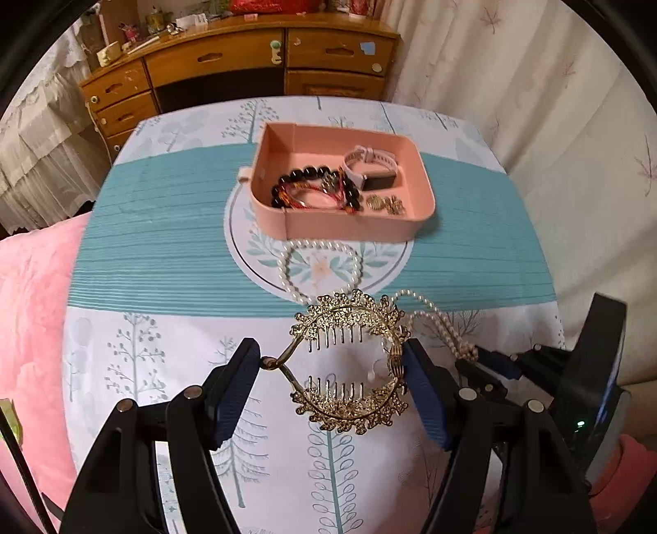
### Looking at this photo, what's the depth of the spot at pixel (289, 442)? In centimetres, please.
roughly 17.6 centimetres

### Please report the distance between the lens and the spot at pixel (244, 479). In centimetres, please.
roughly 15.8 centimetres

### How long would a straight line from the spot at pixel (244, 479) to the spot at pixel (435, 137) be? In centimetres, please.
roughly 50.7 centimetres

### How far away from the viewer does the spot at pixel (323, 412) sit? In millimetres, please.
roughly 112 millimetres

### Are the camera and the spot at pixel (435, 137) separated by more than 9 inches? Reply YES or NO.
YES

